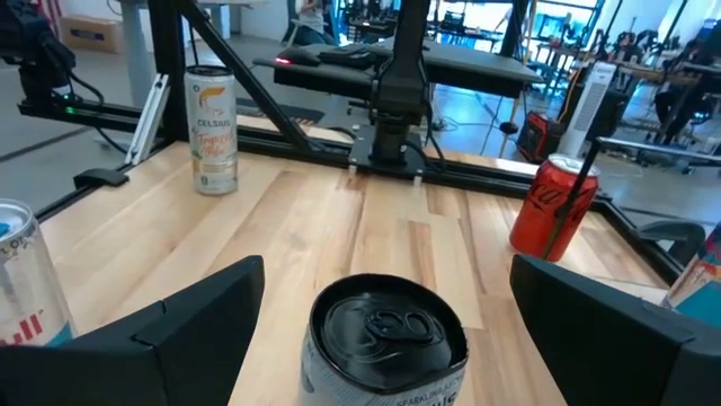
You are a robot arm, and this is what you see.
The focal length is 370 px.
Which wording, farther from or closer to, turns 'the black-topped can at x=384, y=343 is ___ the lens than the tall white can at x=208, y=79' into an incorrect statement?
Farther from.

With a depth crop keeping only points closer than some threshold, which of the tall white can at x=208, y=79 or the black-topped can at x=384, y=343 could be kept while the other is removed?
The black-topped can.

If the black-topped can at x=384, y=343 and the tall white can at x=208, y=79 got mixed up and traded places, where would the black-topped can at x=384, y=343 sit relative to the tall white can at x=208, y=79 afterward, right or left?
Left.

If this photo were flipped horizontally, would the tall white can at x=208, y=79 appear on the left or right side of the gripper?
Right.

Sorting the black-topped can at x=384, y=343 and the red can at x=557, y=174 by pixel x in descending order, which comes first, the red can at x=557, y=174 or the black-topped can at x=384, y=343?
The red can.

